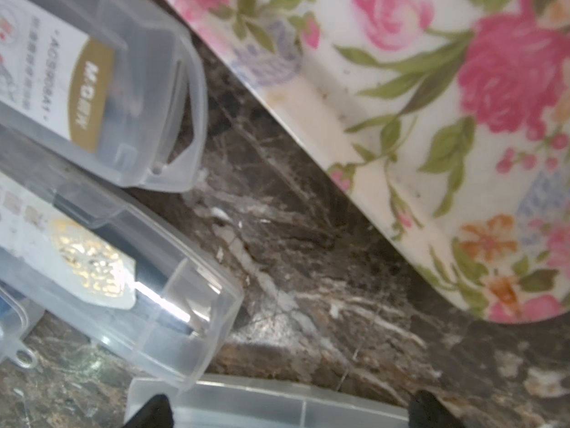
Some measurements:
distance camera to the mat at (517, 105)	7.7 centimetres
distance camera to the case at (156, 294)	9.2 centimetres
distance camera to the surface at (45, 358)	13.2 centimetres
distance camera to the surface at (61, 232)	9.0 centimetres
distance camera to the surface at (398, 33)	7.8 centimetres
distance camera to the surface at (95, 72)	7.5 centimetres
